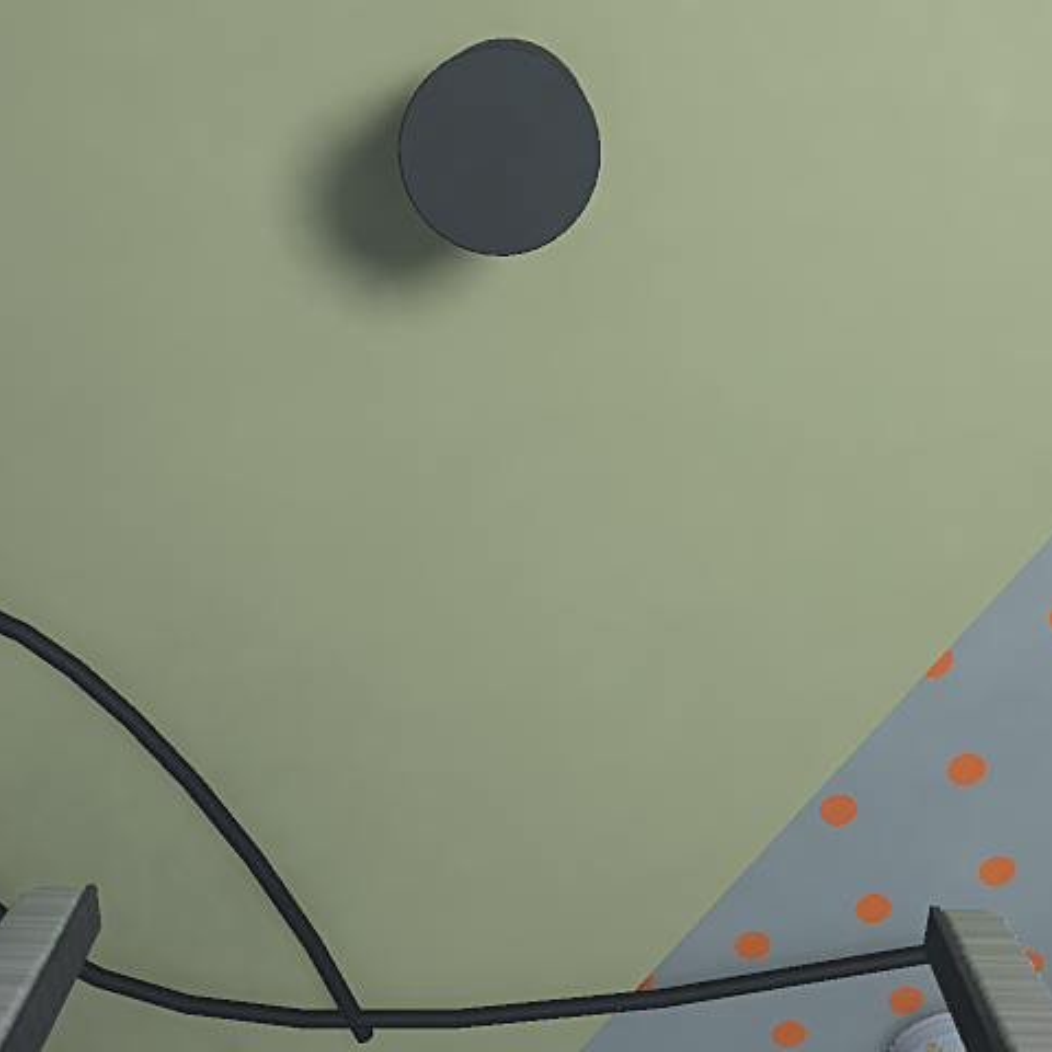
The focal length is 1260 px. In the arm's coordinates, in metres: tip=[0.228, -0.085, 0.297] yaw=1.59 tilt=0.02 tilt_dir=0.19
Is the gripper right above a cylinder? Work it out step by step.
Cylinder: at (500, 147)
Where the gripper would land: (529, 315)
Offset right in the picture ~ -0.008 m
Offset up in the picture ~ 0.054 m
Picture right, in the arm's axes = (cos(yaw), sin(yaw)) = (cos(1.59), sin(1.59)) = (-0.019, 1.000)
Picture up, in the arm's axes = (-sin(yaw), cos(yaw)) = (-1.000, -0.019)
Move = offset right * picture right + offset up * picture up = -0.008 * (-0.019, 1.000) + 0.054 * (-1.000, -0.019) = (-0.054, -0.009) m
Goal = tip + move = (0.228, -0.085) + (-0.054, -0.009) = (0.174, -0.094) m
Length of the move = sqrt((-0.054)**2 + (-0.009)**2) = 0.055 m
Lined up (within 0.02 m)? 0.055 >= 0.02, so no
